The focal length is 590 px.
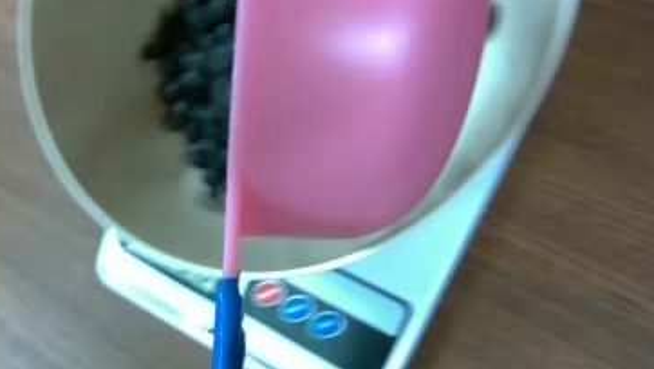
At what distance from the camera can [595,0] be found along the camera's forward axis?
0.812 feet

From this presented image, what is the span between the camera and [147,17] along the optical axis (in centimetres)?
23.3

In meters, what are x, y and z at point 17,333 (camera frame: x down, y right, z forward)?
(0.085, -0.178, 0.308)

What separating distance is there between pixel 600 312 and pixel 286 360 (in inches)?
4.90

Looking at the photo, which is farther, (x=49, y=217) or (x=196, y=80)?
(x=49, y=217)

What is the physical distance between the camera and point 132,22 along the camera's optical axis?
22.7 cm

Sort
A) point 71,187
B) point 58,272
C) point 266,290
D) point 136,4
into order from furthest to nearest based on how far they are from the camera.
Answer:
1. point 58,272
2. point 266,290
3. point 136,4
4. point 71,187

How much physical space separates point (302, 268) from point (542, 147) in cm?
13.0

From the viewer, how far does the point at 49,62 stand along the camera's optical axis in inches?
7.78

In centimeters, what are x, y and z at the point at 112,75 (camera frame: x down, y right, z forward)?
(-4.2, -8.3, 22.0)

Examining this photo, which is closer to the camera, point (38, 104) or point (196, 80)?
point (38, 104)

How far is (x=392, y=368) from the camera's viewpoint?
237 millimetres

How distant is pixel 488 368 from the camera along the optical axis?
0.247 m

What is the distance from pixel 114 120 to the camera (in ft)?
0.707

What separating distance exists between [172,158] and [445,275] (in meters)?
0.115

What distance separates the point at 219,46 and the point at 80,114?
0.194ft

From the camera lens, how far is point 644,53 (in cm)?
24.2

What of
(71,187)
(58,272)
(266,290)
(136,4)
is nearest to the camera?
(71,187)

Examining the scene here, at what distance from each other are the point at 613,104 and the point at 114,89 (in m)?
0.189

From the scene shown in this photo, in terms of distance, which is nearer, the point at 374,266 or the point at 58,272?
the point at 374,266

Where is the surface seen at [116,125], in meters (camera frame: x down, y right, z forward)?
(-0.022, -0.080, 0.215)

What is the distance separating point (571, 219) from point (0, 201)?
0.292 meters

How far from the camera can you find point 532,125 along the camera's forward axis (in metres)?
0.249
